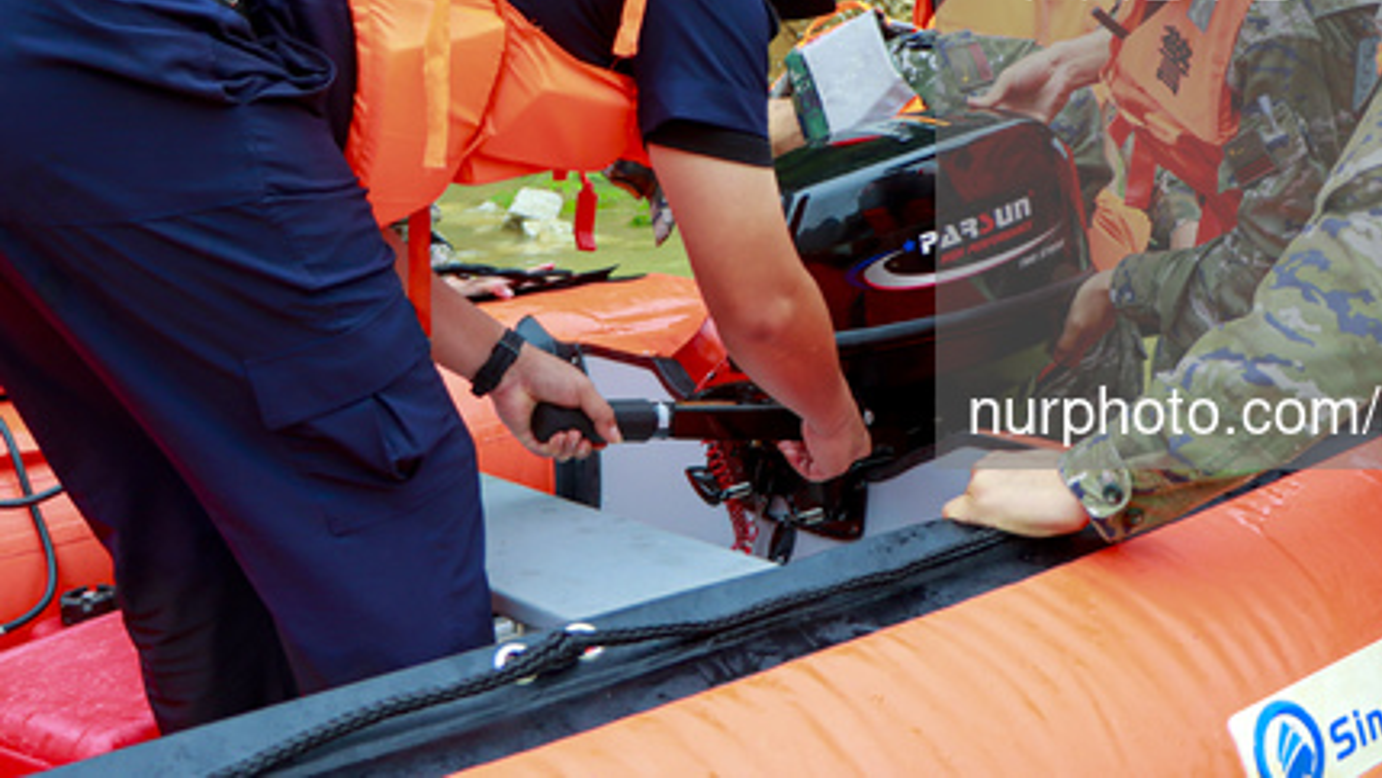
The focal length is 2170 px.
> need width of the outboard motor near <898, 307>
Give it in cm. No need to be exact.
35 cm
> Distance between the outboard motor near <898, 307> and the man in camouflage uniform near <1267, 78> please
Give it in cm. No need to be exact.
51 cm
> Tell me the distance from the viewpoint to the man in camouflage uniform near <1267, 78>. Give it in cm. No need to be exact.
253 cm
